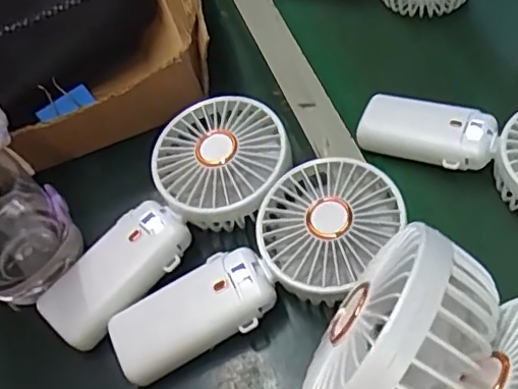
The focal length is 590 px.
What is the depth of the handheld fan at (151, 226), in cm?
38.0
